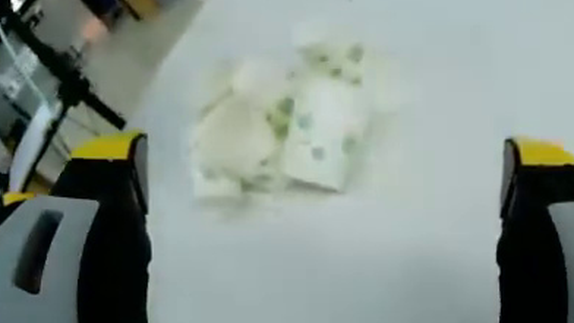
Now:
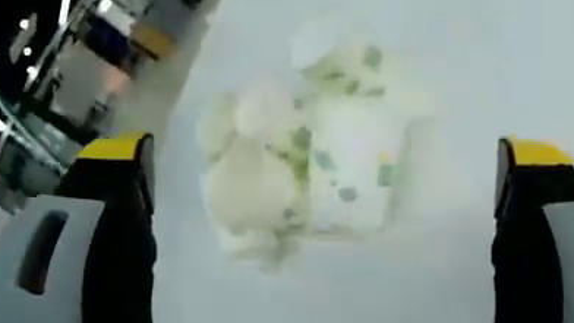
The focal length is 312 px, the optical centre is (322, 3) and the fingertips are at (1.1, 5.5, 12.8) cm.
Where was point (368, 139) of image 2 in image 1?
[341, 114]
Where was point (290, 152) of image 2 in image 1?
[274, 116]
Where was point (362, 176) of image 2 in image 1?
[332, 142]
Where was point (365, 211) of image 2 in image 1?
[330, 170]
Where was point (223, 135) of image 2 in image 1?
[218, 91]
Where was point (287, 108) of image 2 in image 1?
[279, 78]
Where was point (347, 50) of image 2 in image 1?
[335, 43]
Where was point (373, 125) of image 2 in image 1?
[347, 104]
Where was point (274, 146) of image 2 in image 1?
[262, 109]
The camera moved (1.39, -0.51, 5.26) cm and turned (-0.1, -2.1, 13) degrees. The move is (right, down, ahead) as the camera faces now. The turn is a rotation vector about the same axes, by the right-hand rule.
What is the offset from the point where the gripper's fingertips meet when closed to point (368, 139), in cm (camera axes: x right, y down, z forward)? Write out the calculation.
In image 1: (341, 114)
Lens distortion: too large to triangulate
Depth by eye ≈ 18.2 cm
Right of the camera ≈ 2.9 cm
Down from the camera ≈ 8.6 cm
From the fingertips = (right, down, depth) - fingertips = (2.9, 8.6, 18.2) - (1.1, 5.5, 12.8) = (1.8, 3.1, 5.4) cm
Would closing now pinch that exact spot? no
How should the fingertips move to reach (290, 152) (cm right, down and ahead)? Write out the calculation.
In image 1: (274, 116)
Lens distortion: too large to triangulate
Depth by eye ≈ 21.1 cm
Right of the camera ≈ -2.4 cm
Down from the camera ≈ 11.1 cm
From the fingertips = (right, down, depth) - fingertips = (-2.4, 11.1, 21.1) - (1.1, 5.5, 12.8) = (-3.5, 5.6, 8.3) cm
Would closing now pinch that exact spot? no
